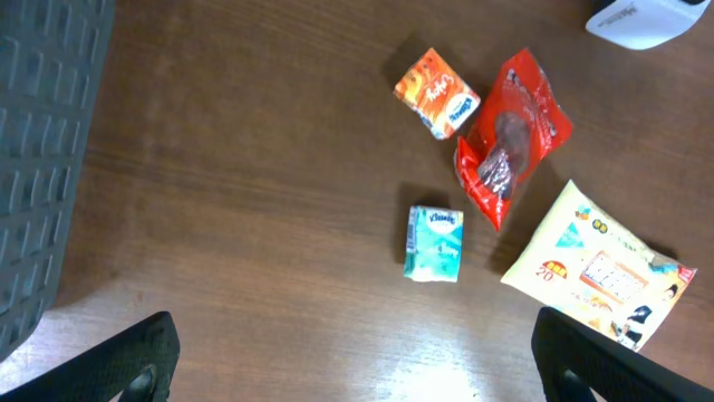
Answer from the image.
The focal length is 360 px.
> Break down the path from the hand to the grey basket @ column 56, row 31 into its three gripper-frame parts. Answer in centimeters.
19.9 cm left, then 6.9 cm up, then 19.1 cm forward
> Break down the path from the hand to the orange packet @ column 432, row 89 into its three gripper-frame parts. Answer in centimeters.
7.2 cm right, then 1.5 cm up, then 29.3 cm forward
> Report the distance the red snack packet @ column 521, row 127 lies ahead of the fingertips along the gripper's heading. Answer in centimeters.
29.1 cm
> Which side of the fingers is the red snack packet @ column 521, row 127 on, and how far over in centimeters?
16.6 cm right
